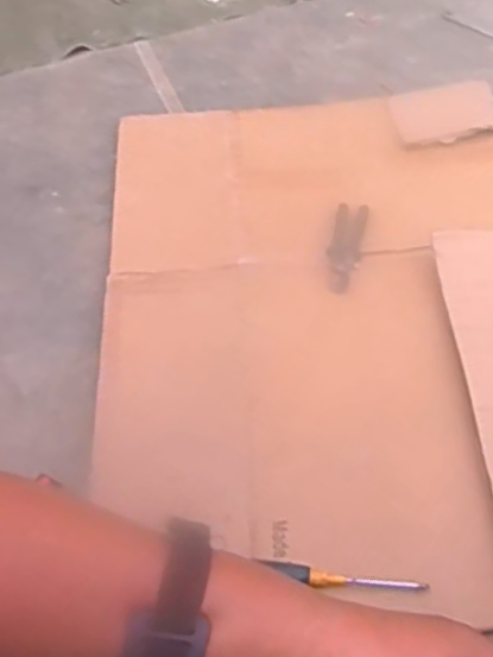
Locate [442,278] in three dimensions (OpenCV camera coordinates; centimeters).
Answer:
(28.9, -7.4, 107.5)

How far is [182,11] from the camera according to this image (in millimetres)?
1613

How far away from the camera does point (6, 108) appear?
1.467 metres

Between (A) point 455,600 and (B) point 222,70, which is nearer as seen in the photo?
(A) point 455,600

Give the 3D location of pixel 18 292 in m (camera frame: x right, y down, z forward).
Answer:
(-0.352, -0.057, 1.211)

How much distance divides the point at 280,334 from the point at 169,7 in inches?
35.78

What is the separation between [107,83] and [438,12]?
717 millimetres

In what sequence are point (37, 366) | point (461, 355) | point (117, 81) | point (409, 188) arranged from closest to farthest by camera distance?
point (461, 355) → point (37, 366) → point (409, 188) → point (117, 81)

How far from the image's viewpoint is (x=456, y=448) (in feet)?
3.045

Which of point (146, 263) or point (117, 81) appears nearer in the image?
point (146, 263)

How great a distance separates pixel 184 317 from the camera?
111.1cm

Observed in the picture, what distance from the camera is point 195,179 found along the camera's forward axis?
1283 mm

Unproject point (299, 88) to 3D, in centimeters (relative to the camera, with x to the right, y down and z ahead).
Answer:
(10.8, -47.6, 146.7)

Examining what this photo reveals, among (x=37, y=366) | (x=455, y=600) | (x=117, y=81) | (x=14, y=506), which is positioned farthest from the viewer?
(x=117, y=81)

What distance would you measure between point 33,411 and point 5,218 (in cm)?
38.9

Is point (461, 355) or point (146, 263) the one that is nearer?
point (461, 355)

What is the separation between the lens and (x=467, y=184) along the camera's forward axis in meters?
1.227

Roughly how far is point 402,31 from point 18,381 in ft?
3.442

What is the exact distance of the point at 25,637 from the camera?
314 mm

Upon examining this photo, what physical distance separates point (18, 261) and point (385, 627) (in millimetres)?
1021

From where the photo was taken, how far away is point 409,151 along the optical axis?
4.204ft

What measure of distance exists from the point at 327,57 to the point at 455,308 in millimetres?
718

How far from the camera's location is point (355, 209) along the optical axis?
4.001 feet
